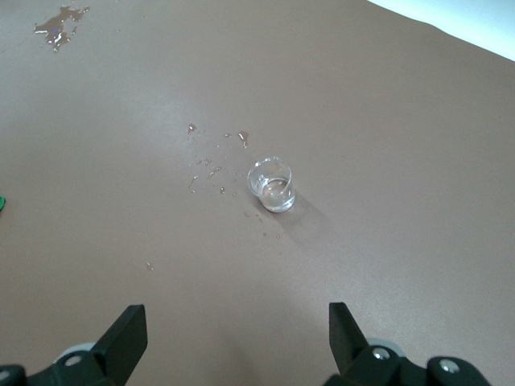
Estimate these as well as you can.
To be in line with the cup, the fingertips should slide 0.026 m to the right.
For the fingers to point right at the cup, the wrist-cam view says move up.
Depth-wise, along the approach, the cup lies in front of the fingers by 0.261 m.
